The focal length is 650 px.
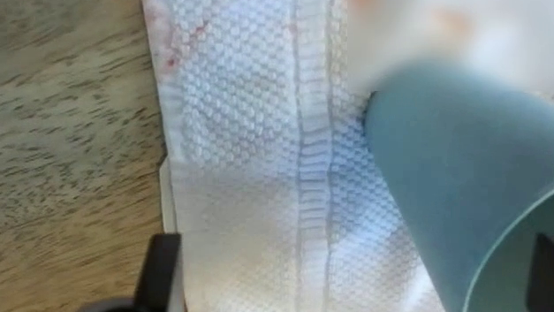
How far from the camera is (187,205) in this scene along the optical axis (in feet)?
0.98

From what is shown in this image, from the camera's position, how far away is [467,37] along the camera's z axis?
0.952 feet

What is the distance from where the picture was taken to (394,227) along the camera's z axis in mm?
333

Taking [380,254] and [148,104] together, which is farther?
[380,254]

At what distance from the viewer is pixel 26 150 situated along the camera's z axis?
10.72 inches

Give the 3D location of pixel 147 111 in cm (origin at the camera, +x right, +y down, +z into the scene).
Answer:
(-5.6, -1.9, 27.8)

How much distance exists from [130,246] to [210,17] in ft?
0.39

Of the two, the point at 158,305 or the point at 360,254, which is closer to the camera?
the point at 158,305

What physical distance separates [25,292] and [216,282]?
0.307 ft

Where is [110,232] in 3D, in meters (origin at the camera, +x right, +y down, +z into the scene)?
(-0.079, 0.037, 0.302)

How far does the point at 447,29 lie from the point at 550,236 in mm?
150

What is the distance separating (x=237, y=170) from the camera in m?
0.30

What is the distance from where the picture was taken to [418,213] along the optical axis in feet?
0.76

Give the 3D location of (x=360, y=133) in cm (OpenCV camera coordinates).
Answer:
(3.8, -1.0, 30.3)

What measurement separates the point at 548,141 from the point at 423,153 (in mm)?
49

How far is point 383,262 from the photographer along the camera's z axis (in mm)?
343

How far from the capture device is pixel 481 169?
0.679 ft

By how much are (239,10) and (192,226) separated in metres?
0.11

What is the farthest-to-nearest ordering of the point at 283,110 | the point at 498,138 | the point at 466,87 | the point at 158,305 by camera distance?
the point at 283,110, the point at 466,87, the point at 498,138, the point at 158,305

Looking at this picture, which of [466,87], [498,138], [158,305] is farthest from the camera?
[466,87]

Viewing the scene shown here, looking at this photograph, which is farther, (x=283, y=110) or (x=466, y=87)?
(x=283, y=110)

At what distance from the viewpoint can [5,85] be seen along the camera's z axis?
25.7cm

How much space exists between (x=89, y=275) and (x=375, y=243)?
0.475ft
